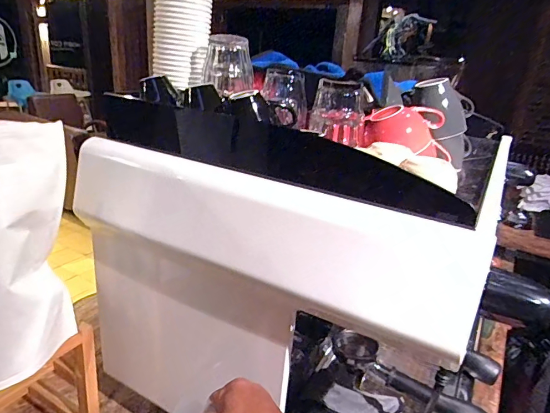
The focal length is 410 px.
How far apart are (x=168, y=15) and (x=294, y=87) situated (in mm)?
196

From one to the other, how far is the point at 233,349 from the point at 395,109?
0.37 metres

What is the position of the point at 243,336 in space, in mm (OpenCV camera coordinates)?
(-37, 154, 483)

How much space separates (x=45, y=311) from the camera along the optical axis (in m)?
0.46

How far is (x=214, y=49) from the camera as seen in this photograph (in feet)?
1.70

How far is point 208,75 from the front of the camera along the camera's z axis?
0.53 meters

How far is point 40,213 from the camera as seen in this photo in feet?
1.43

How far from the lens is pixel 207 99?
0.49m

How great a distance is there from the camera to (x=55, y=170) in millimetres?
444

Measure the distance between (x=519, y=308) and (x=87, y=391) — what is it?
54.8 cm

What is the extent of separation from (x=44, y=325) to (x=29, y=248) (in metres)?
0.09

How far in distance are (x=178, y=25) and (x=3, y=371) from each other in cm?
46.2

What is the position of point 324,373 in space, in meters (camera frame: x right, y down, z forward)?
(0.069, 0.233, 0.568)

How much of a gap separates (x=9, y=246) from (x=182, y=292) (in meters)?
0.20

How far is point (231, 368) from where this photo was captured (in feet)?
1.66

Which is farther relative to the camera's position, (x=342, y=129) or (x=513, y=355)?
(x=513, y=355)

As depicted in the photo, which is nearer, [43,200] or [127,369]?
[43,200]

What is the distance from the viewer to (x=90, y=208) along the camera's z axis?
0.54m

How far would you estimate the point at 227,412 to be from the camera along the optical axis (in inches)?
15.24

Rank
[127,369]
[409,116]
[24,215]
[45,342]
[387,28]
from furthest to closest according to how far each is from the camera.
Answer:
[387,28] → [127,369] → [409,116] → [45,342] → [24,215]

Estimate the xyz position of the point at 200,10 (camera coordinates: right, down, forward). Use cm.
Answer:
(-10.1, -26.5, 55.0)

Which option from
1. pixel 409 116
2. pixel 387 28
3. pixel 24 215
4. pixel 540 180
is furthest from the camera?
pixel 540 180

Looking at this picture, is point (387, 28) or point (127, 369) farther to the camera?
point (387, 28)
